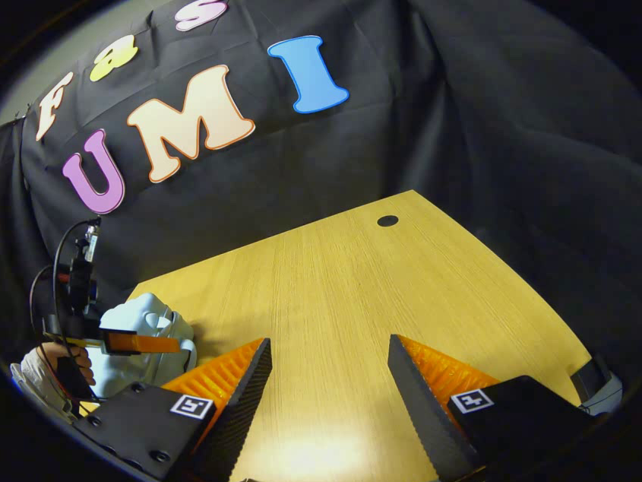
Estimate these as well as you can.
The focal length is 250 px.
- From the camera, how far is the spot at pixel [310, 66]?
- About 54.1 cm.
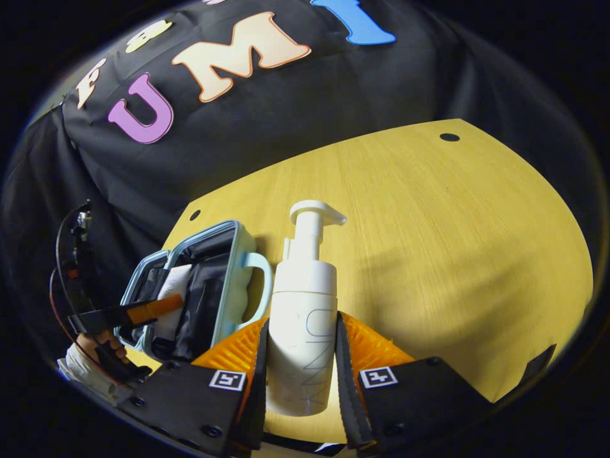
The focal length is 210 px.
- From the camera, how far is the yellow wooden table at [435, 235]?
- About 26.4 cm.
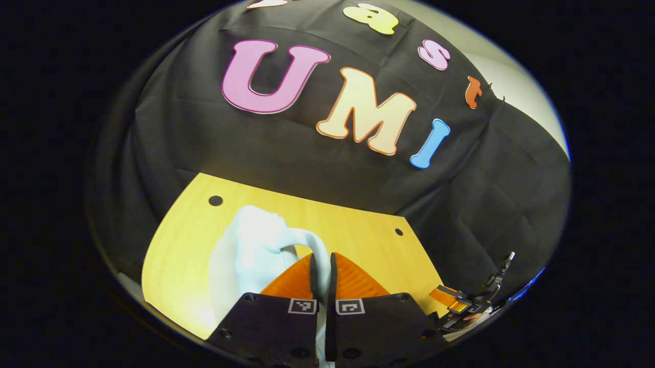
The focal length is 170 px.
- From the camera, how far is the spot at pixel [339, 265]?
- About 11.7 cm.
